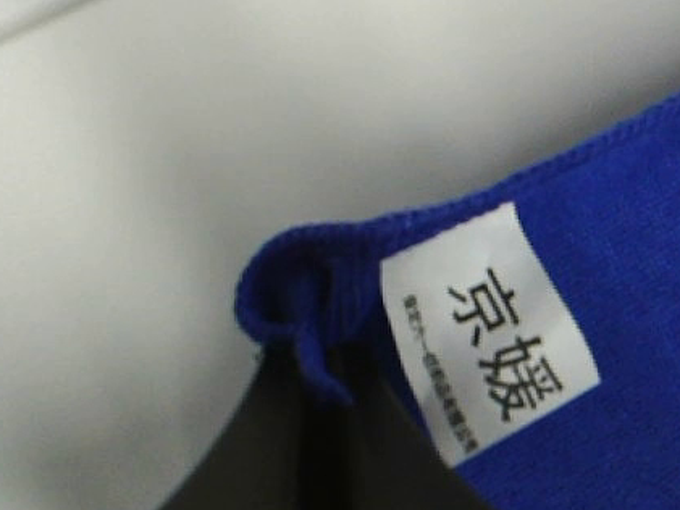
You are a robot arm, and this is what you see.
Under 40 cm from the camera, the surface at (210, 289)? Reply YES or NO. YES
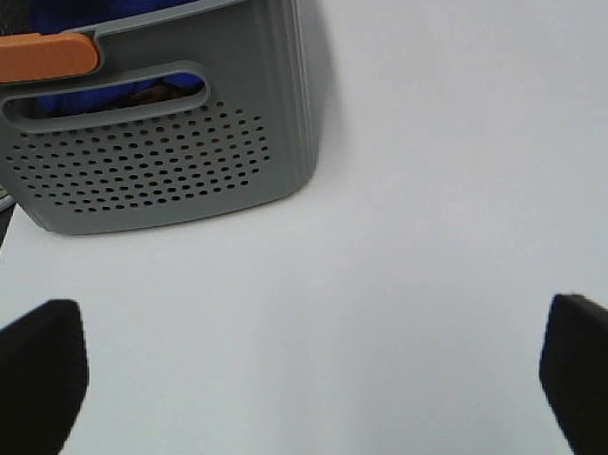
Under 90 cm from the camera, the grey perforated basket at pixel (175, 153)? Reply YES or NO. YES
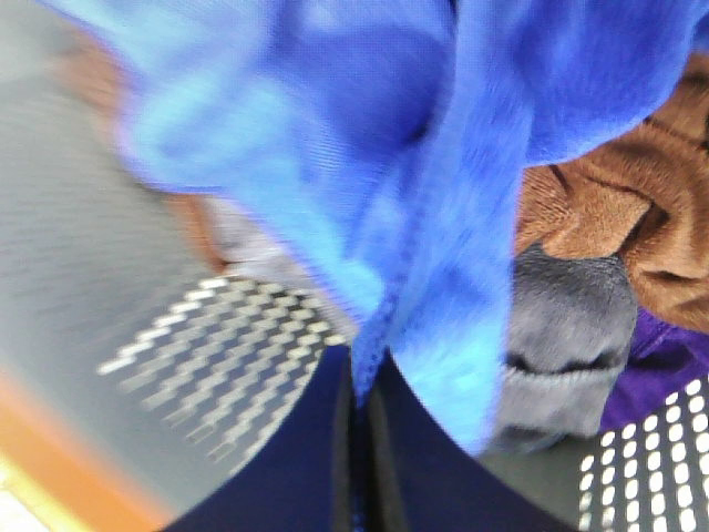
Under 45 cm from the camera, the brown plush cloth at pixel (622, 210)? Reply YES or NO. YES
